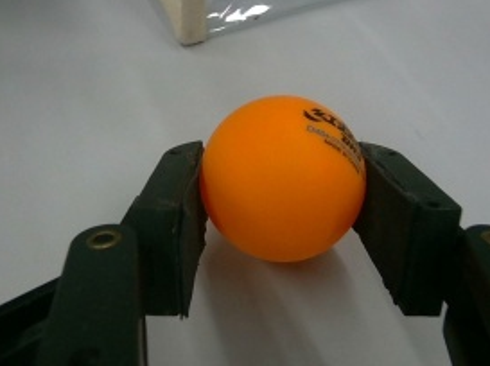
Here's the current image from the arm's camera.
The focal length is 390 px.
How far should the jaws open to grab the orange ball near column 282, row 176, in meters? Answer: 0.032
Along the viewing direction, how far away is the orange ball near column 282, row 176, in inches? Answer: 2.6
